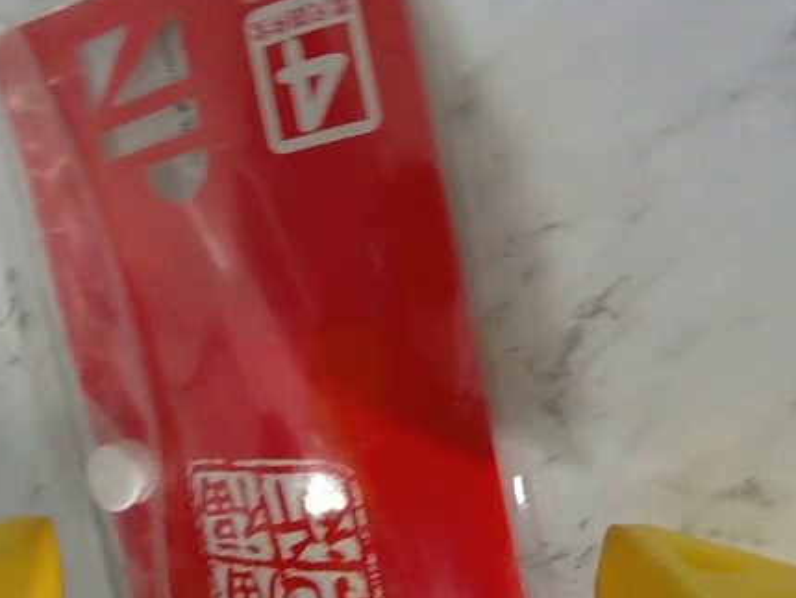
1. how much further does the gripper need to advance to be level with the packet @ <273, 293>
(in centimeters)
Around 3.5 centimeters to go.
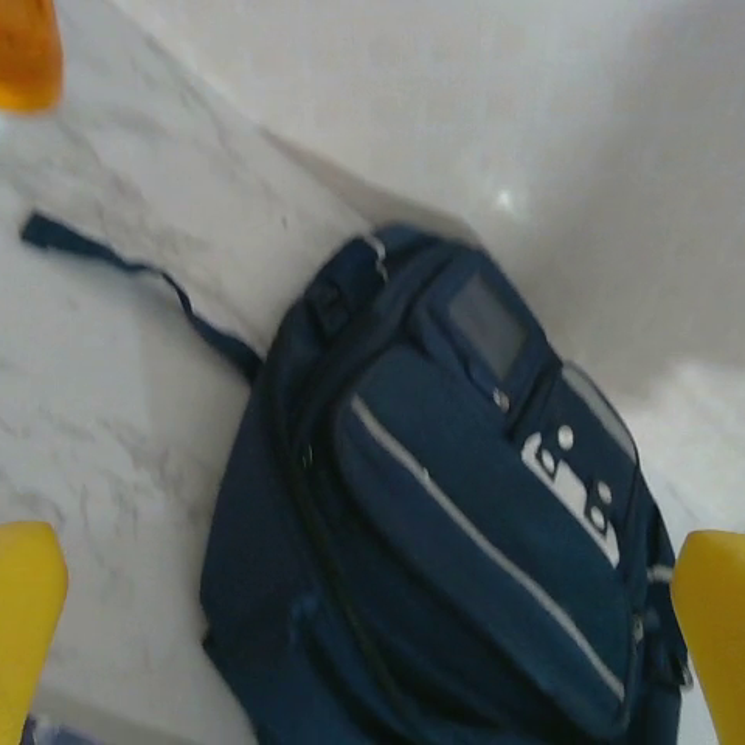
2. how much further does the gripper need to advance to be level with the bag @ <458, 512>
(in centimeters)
Around 19.2 centimeters to go.
